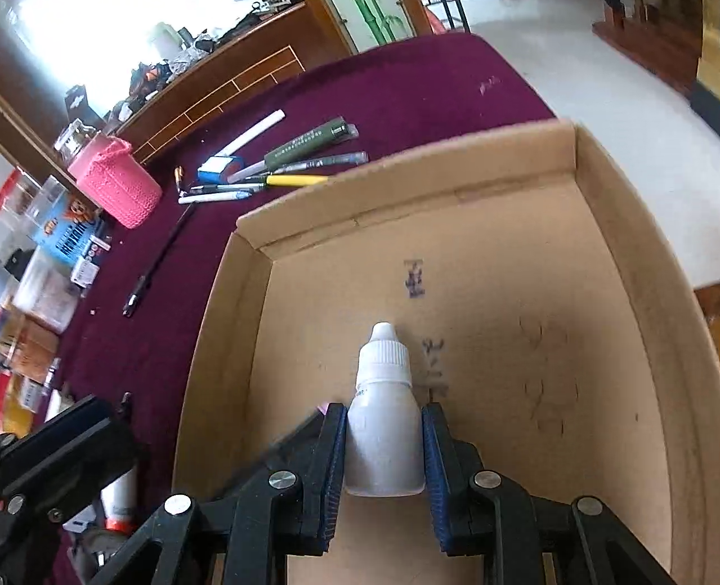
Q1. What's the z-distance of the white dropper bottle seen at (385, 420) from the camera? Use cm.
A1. 10.1 centimeters.

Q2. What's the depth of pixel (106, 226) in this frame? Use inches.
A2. 17.8 inches.

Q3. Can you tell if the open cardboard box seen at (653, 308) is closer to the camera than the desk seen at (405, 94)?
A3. Yes.

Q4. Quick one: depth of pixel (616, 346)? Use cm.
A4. 10.5 centimeters.

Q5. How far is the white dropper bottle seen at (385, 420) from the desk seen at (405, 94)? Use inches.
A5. 11.7 inches.

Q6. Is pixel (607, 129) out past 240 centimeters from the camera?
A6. No.

